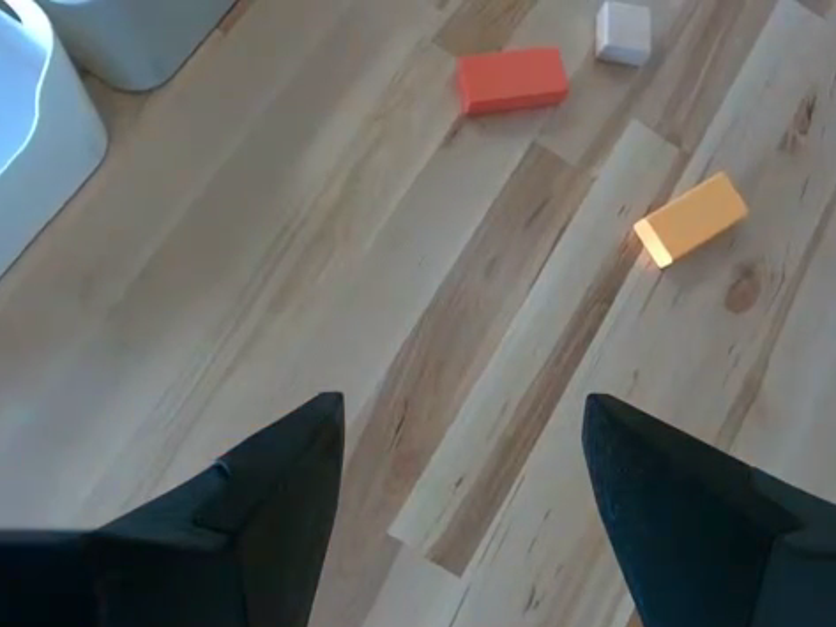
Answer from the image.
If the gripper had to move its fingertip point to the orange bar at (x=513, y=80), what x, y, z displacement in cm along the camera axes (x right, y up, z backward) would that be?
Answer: (4.2, 15.6, -21.2)
